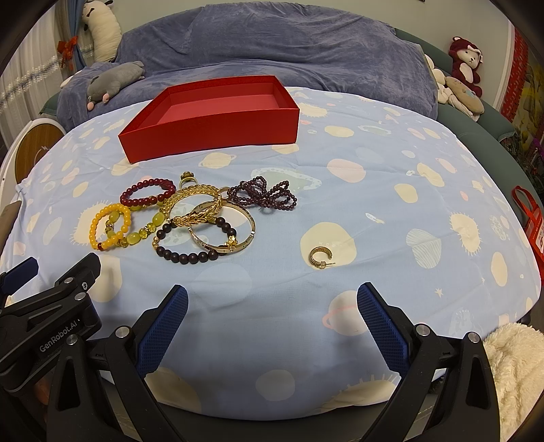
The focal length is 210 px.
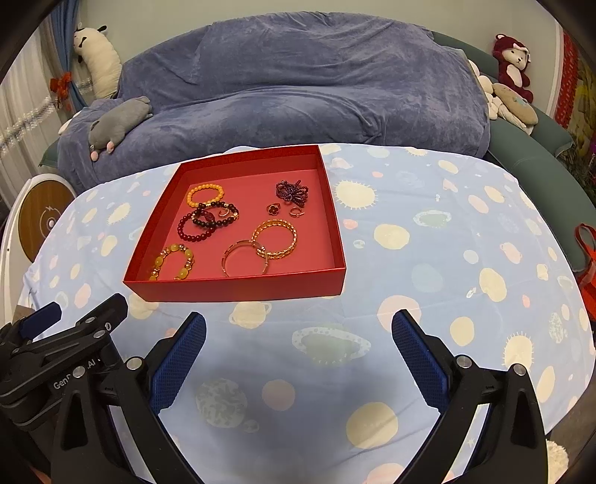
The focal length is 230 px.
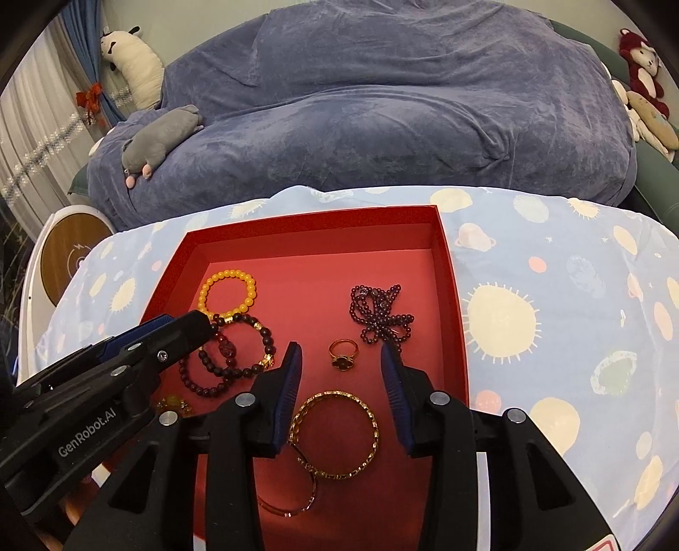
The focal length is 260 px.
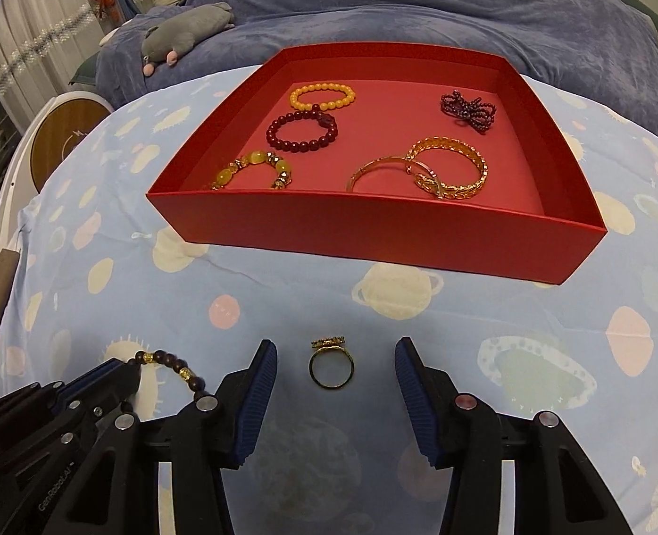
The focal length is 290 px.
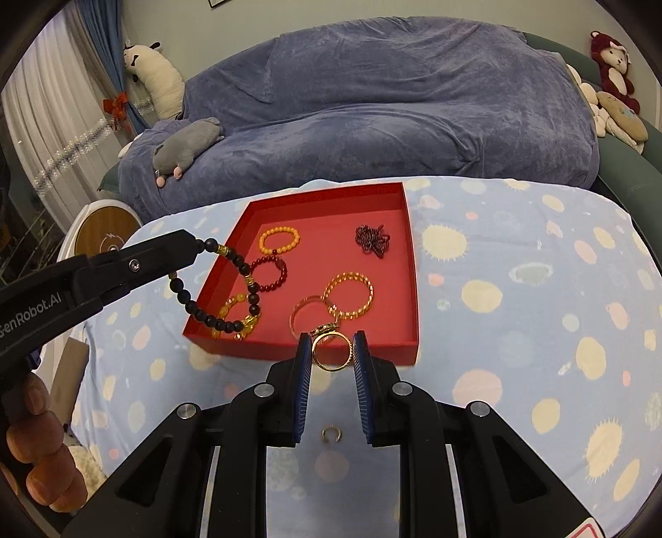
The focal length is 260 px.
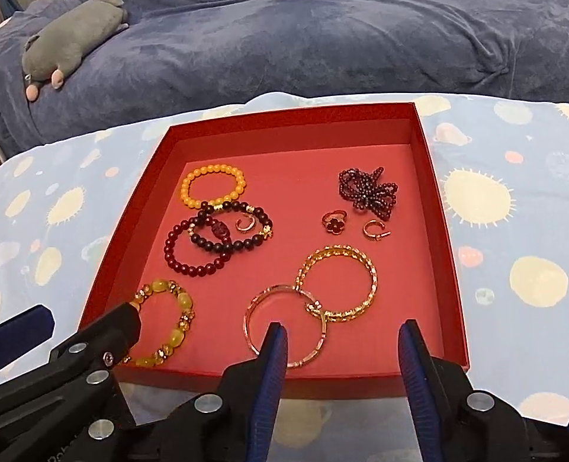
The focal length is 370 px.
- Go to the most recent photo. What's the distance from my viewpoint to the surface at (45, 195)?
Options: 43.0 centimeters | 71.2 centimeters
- 43.0 centimeters
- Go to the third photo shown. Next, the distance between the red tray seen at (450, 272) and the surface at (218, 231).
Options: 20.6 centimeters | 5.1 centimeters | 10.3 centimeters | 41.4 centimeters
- 20.6 centimeters
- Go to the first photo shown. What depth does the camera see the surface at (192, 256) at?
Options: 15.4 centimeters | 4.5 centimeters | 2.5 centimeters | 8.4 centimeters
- 15.4 centimeters
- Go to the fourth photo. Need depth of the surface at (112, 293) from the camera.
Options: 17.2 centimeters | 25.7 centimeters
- 17.2 centimeters
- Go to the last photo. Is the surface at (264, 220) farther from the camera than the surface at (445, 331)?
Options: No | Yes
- Yes
